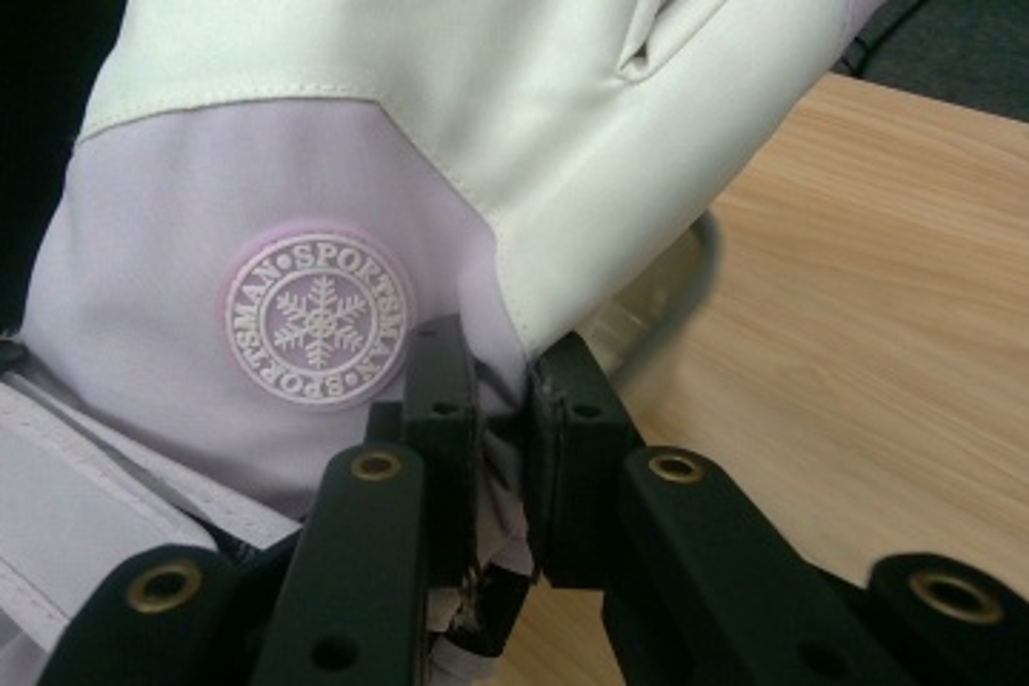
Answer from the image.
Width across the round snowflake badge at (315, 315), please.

26 mm

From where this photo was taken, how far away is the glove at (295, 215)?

84 mm

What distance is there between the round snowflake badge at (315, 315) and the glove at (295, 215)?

14 mm

